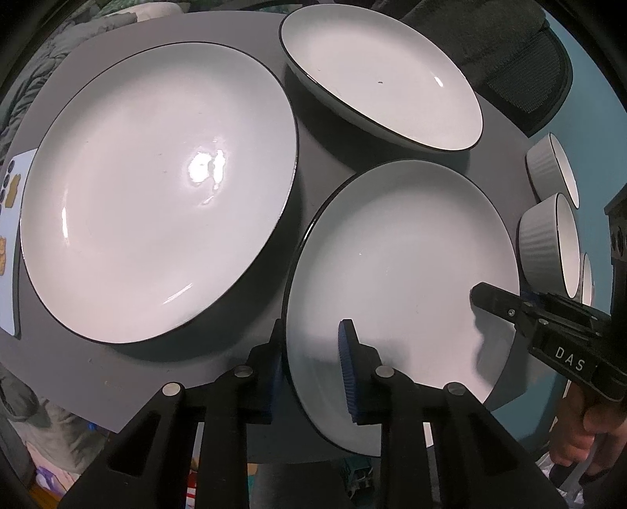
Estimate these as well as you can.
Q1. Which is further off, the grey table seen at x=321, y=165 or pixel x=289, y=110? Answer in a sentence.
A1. Depth comparison of the grey table seen at x=321, y=165 and pixel x=289, y=110: the farther is the grey table seen at x=321, y=165.

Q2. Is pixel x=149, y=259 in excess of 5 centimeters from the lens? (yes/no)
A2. Yes

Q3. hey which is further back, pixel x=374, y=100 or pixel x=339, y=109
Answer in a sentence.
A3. Of the two, pixel x=374, y=100 and pixel x=339, y=109, the farther is pixel x=374, y=100.

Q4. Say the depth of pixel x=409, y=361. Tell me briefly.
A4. The distance between the lens and pixel x=409, y=361 is 12 centimeters.

